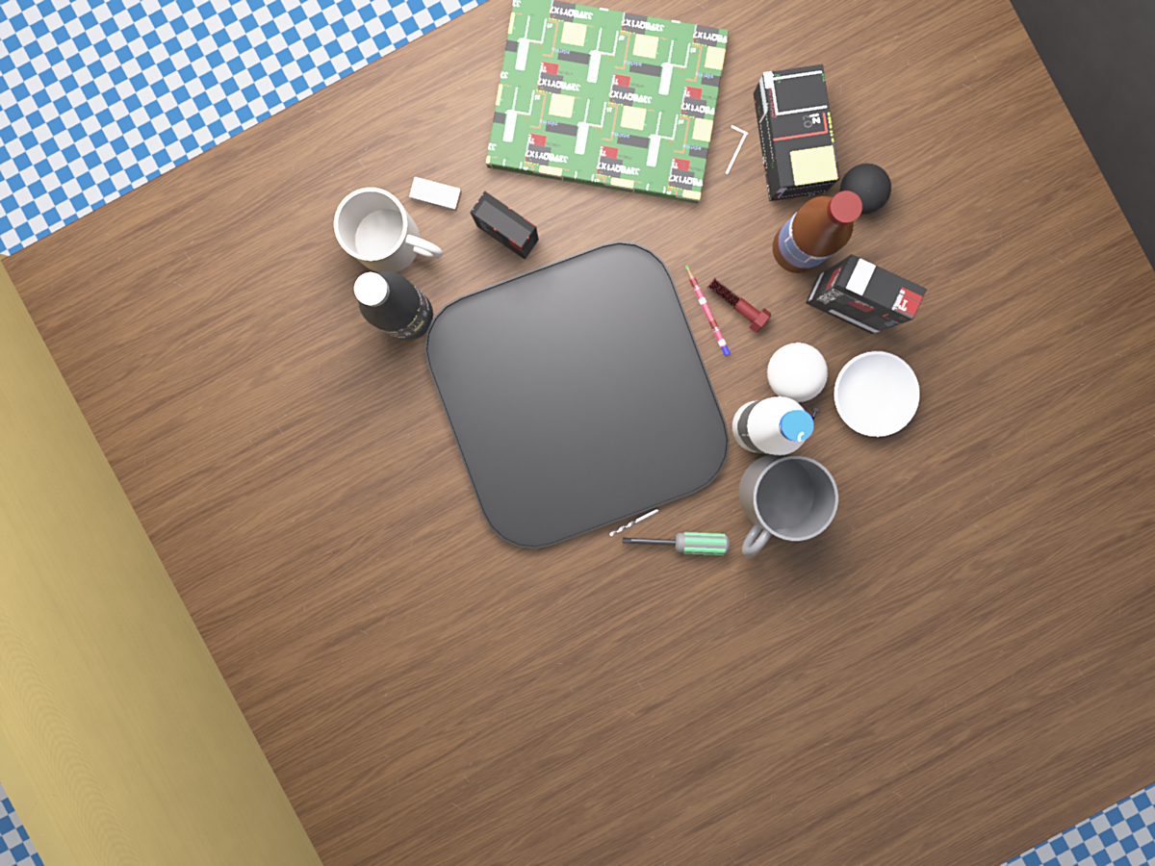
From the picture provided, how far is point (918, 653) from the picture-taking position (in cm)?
128.6

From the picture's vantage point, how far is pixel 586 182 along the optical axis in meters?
1.27

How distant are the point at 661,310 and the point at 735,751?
0.52 m

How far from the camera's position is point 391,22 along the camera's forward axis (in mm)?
1888

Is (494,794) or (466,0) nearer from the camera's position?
(494,794)

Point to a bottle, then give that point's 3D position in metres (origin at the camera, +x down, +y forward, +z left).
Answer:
[816, 232], at (-0.202, 1.119, -0.241)

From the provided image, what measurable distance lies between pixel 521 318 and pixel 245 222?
0.34 meters

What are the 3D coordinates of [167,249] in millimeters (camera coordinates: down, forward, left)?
(-213, 1286, 475)

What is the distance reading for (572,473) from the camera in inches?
50.52

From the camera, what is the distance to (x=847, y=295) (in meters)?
1.15

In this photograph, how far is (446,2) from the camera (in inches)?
74.34

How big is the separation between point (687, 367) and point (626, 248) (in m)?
0.15

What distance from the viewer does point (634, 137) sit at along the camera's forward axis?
1262mm

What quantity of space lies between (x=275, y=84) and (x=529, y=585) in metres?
1.08

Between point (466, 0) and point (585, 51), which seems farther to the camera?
point (466, 0)

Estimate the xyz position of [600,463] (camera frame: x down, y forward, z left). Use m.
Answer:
(0.035, 1.283, -0.026)

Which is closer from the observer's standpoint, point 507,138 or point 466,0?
point 507,138

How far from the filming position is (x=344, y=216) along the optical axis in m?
1.21

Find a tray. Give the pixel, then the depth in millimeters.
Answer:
[577,394], 1283 millimeters
